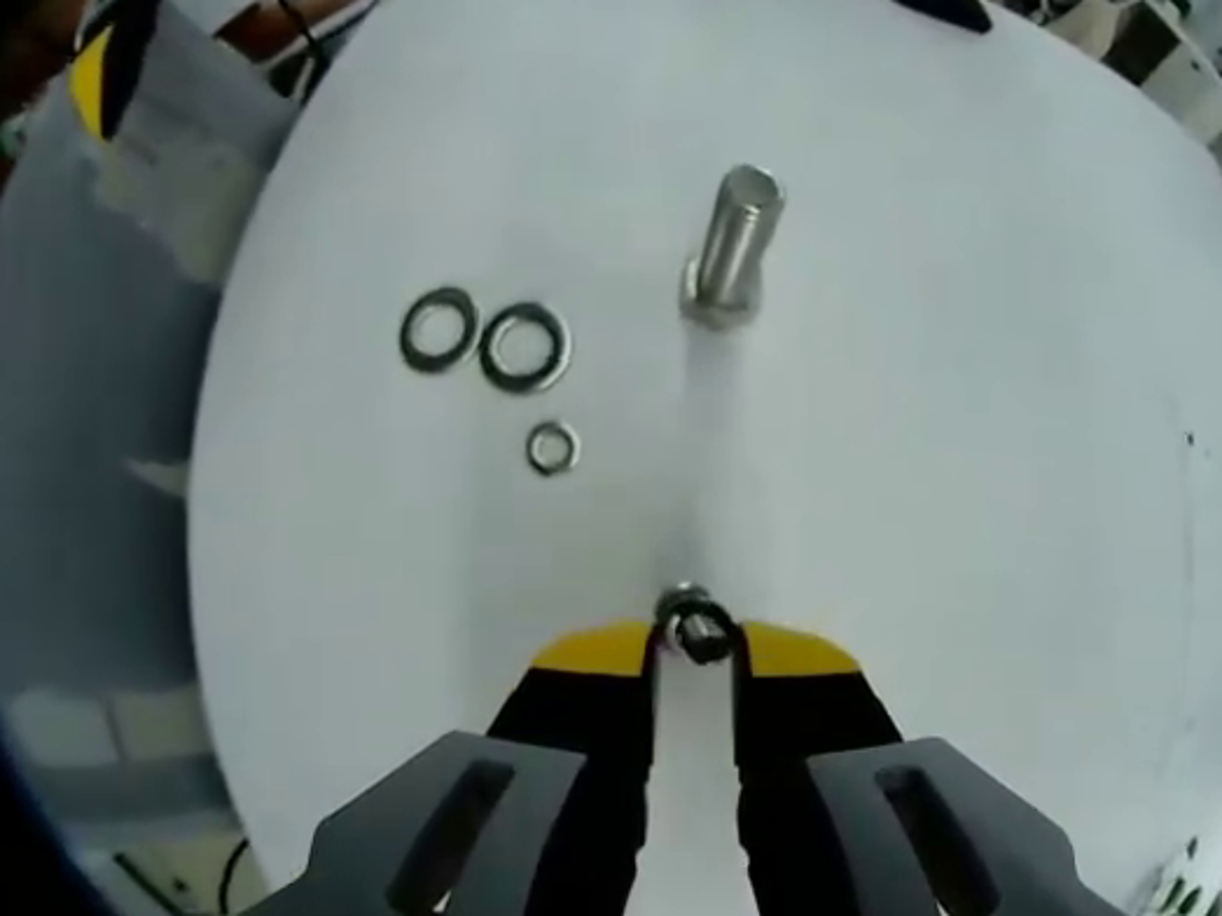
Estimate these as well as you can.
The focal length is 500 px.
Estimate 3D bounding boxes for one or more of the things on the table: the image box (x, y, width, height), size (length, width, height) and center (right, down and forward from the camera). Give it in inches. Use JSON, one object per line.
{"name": "silver metal bolt", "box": [680, 164, 105, 168], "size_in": [1.0, 0.9, 2.6], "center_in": [1.4, -2.4, 5.7]}

